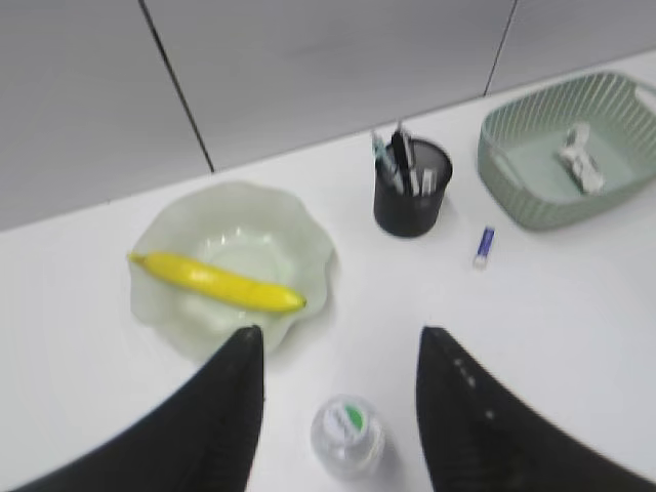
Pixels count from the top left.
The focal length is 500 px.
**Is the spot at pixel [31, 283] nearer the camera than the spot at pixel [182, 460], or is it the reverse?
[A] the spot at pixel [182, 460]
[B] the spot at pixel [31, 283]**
A

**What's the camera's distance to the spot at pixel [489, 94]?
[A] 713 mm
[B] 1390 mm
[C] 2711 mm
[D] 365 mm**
A

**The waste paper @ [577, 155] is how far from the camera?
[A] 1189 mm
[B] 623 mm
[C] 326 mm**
B

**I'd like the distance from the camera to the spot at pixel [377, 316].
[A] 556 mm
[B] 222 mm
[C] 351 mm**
A

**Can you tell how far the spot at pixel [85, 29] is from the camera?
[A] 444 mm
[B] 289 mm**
A

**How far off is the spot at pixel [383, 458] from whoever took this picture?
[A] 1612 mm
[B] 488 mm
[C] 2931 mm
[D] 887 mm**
B

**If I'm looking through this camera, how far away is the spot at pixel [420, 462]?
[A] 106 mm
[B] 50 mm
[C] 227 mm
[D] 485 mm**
D

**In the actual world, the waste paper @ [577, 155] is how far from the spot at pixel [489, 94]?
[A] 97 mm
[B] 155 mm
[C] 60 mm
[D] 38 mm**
B

